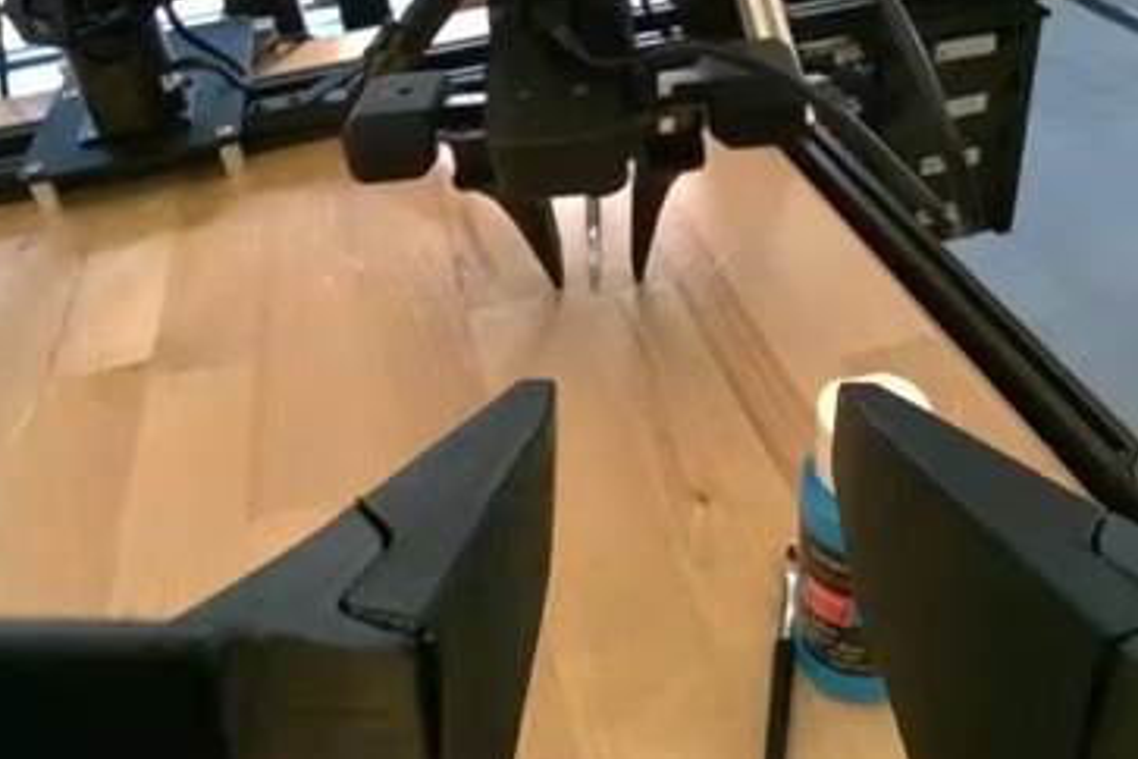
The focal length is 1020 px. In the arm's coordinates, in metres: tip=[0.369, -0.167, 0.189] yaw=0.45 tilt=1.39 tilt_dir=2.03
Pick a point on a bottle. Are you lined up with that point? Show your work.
Bottle: at (835, 660)
Spot straight below the gripper: below the image
Error right in the image ≈ 0.042 m
Error up in the image ≈ 0.099 m
Image right, in the arm's axes = (cos(yaw), sin(yaw)) = (cos(0.45), sin(0.45)) = (0.900, 0.435)
Image up, in the arm's axes = (-sin(yaw), cos(yaw)) = (-0.435, 0.900)
Move = error right × image right + error up × image up = 0.042 × (0.900, 0.435) + 0.099 × (-0.435, 0.900) = (-0.005, 0.107) m
Target = tip + move = (0.369, -0.167) + (-0.005, 0.107) = (0.364, -0.060) m
Distance to move = √((-0.005)² + 0.107²) = 0.107 m
Lined up (within 0.02 m)? 0.107 ≥ 0.02, so no
